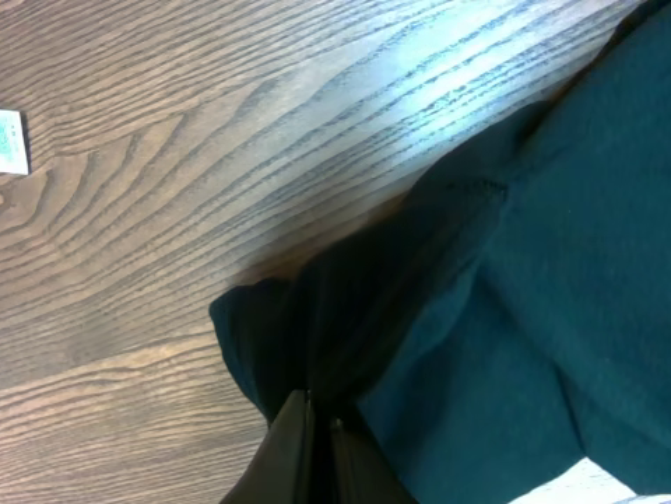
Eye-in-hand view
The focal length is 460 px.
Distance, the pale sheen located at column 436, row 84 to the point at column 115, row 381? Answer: 26.6 centimeters
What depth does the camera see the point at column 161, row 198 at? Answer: I'd estimate 26.4 centimeters.
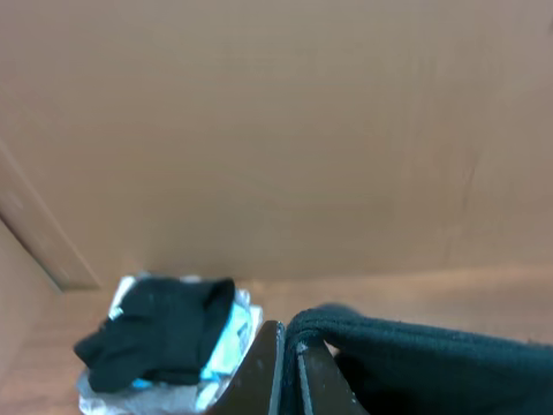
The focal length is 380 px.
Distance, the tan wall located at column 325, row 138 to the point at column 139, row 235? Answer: 42.6 centimeters
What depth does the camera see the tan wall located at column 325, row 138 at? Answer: I'd estimate 63.2 centimeters.
